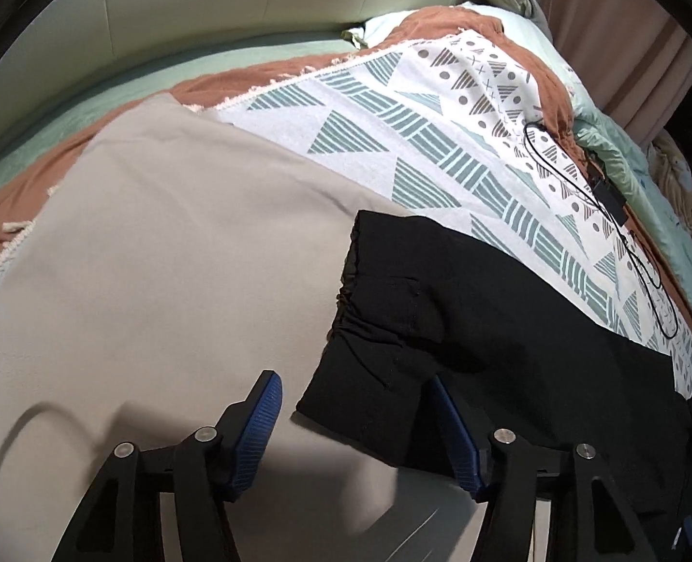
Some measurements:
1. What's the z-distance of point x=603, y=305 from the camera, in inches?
9.5 inches, roughly.
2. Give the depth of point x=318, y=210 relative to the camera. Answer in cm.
15.6 centimeters, roughly.
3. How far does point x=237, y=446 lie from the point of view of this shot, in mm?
I'd say 66 millimeters.
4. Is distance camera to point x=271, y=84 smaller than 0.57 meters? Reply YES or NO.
YES
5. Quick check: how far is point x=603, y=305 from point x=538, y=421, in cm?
The distance is about 23.5 centimeters.
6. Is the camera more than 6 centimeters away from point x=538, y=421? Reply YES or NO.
YES
